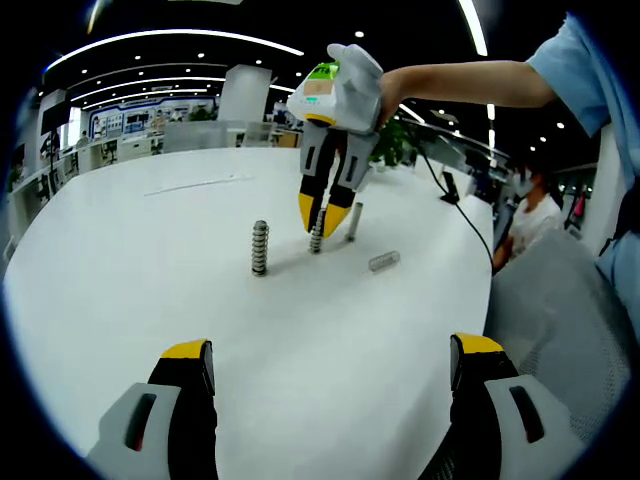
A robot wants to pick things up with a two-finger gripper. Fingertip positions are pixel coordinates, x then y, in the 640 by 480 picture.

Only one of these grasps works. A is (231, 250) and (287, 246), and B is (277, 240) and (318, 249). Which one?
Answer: A

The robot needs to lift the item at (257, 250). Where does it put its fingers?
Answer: [[248, 245], [271, 255]]

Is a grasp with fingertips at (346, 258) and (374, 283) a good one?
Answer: No

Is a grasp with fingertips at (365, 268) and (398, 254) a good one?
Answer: Yes

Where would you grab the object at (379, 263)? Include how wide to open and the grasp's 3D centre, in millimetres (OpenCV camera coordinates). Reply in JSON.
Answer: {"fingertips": [[376, 255], [393, 268]], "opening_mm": 33, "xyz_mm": [76, 27, 285]}

